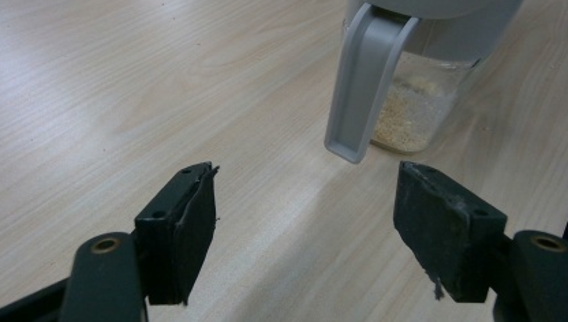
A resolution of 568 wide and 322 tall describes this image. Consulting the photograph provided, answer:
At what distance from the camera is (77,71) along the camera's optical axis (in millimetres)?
244

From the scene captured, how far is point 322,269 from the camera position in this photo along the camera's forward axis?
0.14 meters

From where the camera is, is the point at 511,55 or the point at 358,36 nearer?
the point at 358,36

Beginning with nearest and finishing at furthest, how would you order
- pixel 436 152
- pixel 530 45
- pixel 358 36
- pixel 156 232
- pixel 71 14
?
pixel 156 232
pixel 358 36
pixel 436 152
pixel 530 45
pixel 71 14

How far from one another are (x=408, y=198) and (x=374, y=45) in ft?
0.21

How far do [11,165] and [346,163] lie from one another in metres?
0.21

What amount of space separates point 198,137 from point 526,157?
210 mm

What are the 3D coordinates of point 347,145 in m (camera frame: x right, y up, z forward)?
(0.032, 0.008, 0.151)

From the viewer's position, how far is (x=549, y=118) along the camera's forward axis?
20.6cm

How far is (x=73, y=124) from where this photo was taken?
0.21 m

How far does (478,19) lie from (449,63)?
2.3 centimetres

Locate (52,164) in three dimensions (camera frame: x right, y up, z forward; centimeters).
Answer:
(-14.6, -0.2, 18.5)

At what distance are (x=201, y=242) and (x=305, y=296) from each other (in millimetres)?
74

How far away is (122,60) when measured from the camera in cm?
25.4

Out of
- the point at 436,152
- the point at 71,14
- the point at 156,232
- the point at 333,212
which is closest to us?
the point at 156,232

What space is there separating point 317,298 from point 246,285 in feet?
0.11

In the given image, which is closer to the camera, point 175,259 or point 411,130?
point 175,259

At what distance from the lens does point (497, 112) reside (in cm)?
21.0

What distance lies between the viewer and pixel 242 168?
182 millimetres

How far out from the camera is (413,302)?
0.442ft

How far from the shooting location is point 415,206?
88 mm

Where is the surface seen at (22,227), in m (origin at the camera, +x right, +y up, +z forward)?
(-0.141, -0.036, 0.158)

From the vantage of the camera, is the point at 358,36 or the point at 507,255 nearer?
the point at 507,255
